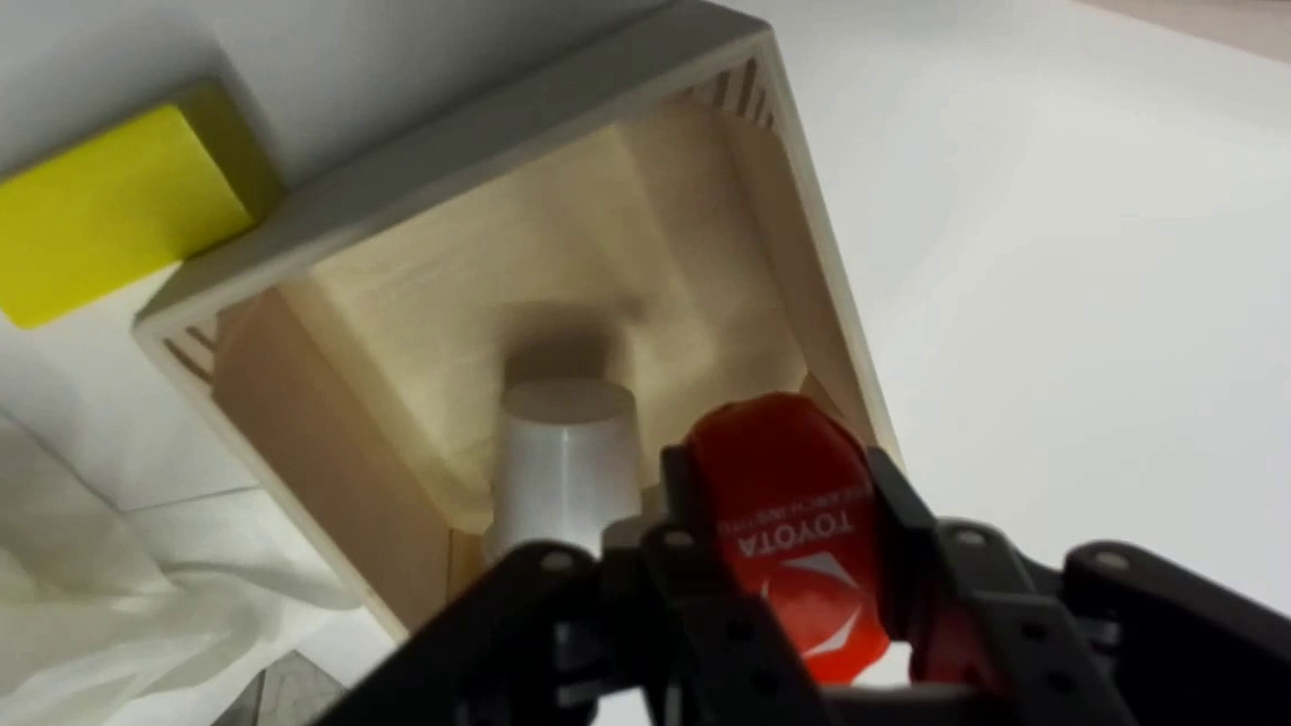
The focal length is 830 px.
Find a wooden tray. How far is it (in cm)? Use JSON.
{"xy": [581, 233], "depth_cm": 21.7}
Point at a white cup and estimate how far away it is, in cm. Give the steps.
Position in the image: (565, 473)
Edge pixels: (495, 471), (638, 471)
Size in pixels = 638 − 495 = 143 px
Real size ≈ 3.7 cm
Distance from the camera = focal length × real size / size in pixels = 830 × 3.7 / 143 = 21.5 cm
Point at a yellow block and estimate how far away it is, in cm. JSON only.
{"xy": [163, 185], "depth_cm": 16.9}
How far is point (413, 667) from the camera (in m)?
0.098
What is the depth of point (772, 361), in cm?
24.5
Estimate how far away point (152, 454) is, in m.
0.227
